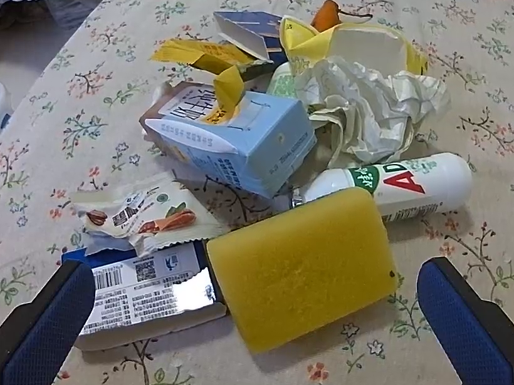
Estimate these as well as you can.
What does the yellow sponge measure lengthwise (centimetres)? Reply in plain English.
Measured along its longest side, the yellow sponge is about 8.5 cm.
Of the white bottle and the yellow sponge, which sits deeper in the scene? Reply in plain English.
Measured from the camera, the farther of the white bottle and the yellow sponge is the white bottle.
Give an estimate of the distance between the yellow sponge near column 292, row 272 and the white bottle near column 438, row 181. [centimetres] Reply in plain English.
From the yellow sponge near column 292, row 272 to the white bottle near column 438, row 181 it is 10.7 cm.
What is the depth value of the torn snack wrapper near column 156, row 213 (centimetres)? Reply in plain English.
The distance from the camera to the torn snack wrapper near column 156, row 213 is 21.8 cm.
